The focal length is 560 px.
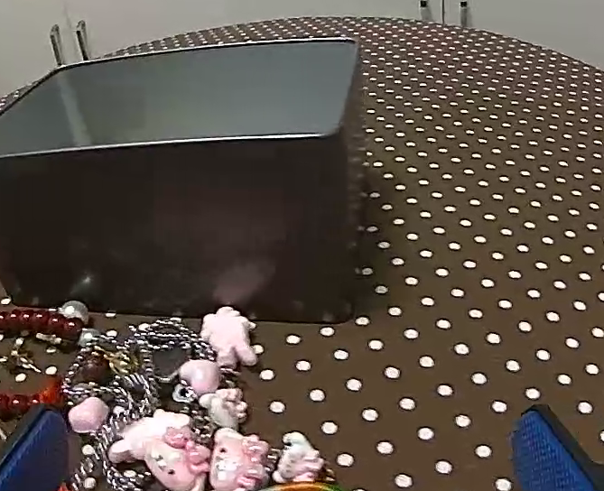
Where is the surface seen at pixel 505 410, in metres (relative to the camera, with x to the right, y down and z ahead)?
(0.058, 0.047, 0.148)

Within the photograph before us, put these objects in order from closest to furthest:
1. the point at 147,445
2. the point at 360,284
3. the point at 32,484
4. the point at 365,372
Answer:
the point at 32,484 < the point at 147,445 < the point at 365,372 < the point at 360,284

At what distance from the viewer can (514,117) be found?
0.954 ft

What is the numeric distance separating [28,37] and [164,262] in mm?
1135

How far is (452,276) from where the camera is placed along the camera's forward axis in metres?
0.194

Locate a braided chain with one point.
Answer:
[191,458]

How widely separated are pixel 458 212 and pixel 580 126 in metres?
0.116

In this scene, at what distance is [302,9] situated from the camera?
0.950m

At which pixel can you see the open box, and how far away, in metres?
[182,173], 0.154 metres

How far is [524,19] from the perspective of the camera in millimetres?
883

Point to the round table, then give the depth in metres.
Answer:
(516,254), 0.199 metres

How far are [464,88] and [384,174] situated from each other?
116 millimetres

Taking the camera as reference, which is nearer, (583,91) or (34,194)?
(34,194)

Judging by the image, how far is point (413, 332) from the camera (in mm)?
176

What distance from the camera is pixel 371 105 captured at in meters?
0.318

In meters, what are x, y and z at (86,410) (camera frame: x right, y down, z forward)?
(-0.063, 0.048, 0.149)

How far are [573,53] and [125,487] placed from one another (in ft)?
3.366

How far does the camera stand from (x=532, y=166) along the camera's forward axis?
9.78 inches

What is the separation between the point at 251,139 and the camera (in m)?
0.144

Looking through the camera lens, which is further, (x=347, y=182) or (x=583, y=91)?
(x=583, y=91)
